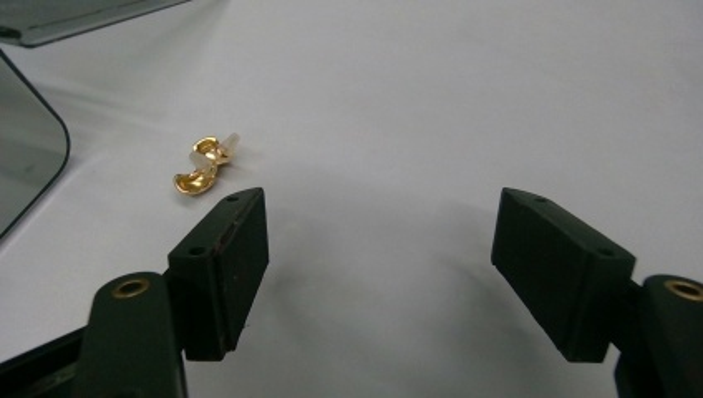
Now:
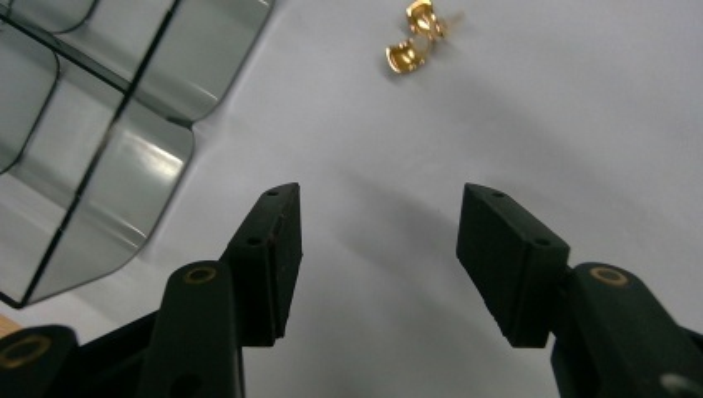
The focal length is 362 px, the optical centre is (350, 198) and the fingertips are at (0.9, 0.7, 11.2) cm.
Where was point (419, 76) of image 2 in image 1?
[210, 195]
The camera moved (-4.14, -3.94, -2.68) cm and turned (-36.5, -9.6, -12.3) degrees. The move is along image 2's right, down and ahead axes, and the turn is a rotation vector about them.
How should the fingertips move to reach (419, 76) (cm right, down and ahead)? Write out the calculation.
Same point in image 1: (210, 195)
Lens distortion: small
With the camera's turn undone = (210, 195) rotated by (36.5, 9.6, 12.3) degrees = (283, -99)
Parallax in y = -99 - 76 = -175 px
Pixels from centre = -99 - 198 = -297 px
Depth = (focal length * move down - pixels from centre * move ahead) / parallax = (362 * (-3.94) - (-297) * (-2.68)) / (-175) = (-1426.28 - 795.96) / (-175) = -2222.24 / (-175) = 12.7 cm
Right of the camera = (x - centre x) * depth / focal length = (419 - 350) * 12.7 / 362 = 2.4 cm
Down from the camera = (y - centre y) * depth / focal length = (76 - 198) * 12.7 / 362 = -4.3 cm
From the fingertips = (right, down, depth) - fingertips = (2.4, -4.3, 12.7) - (0.9, 0.7, 11.2) = (1.5, -5.0, 1.5) cm
Between the fingers? no
